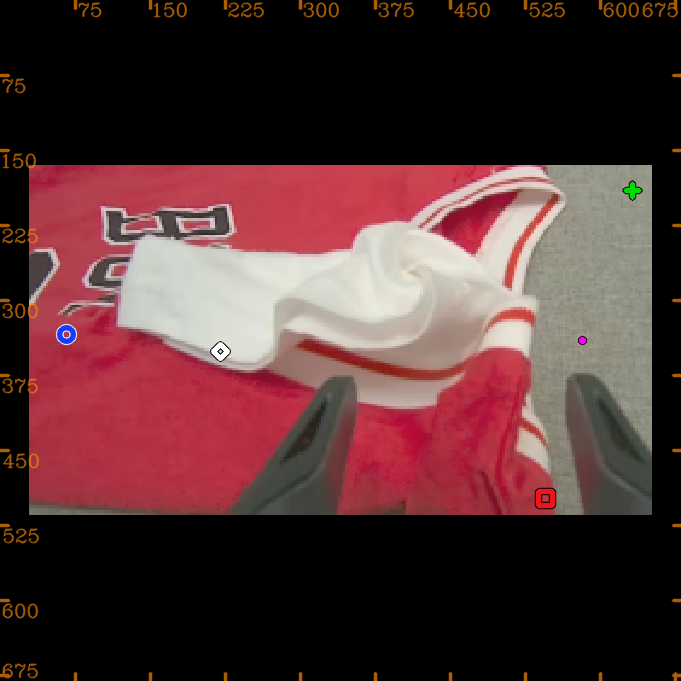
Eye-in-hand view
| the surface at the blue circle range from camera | 19.8 cm. |
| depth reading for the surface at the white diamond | 16.4 cm. |
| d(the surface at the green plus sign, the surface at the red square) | 16.5 cm. |
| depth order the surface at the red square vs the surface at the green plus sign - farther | The surface at the green plus sign. |
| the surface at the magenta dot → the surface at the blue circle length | 17.6 cm. |
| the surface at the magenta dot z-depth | 17.0 cm. |
